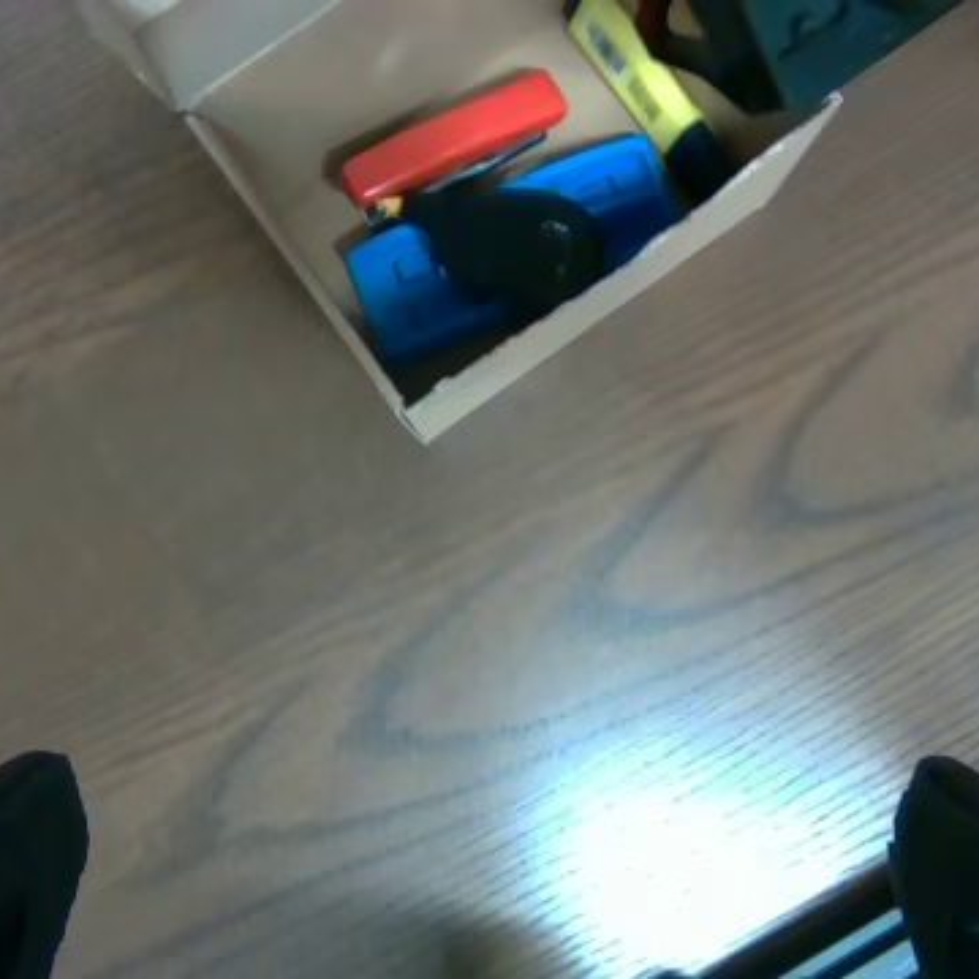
### With depth held fixed, what translation aligns the gripper with the box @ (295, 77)? No need to be exact. Answer in a sentence.
Translate 0.07 m left and 0.07 m up.

### Which way is the yellow highlighter from the fingertips, left or right, and how far? No need to be exact. Tell me briefly.
0.09 m right or so.

